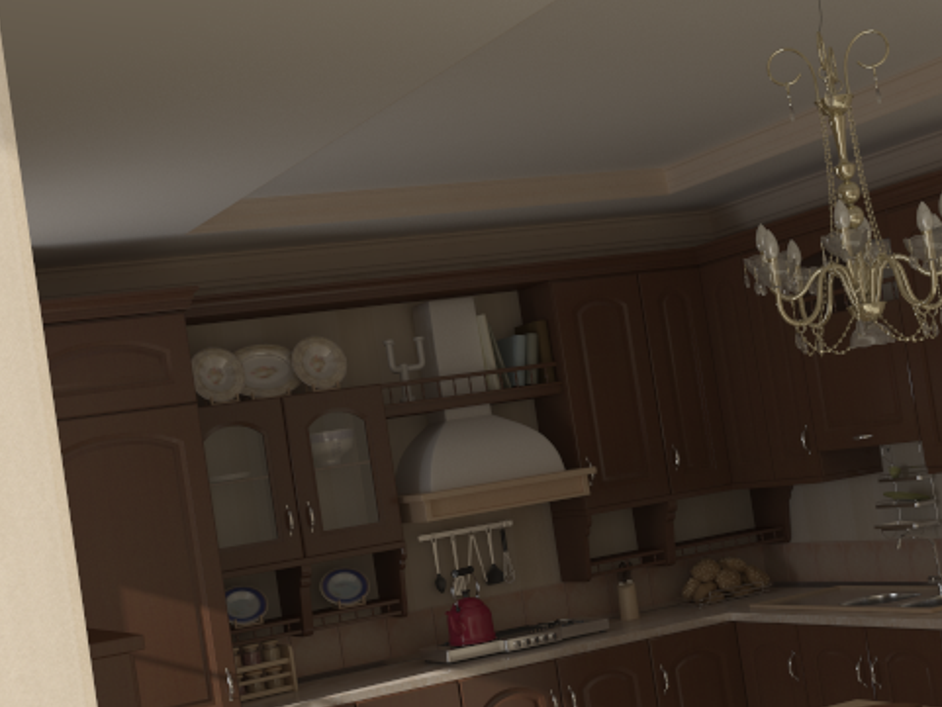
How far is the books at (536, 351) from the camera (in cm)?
707.2
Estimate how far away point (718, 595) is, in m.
7.258
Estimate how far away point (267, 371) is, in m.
6.514
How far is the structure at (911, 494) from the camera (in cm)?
663.5
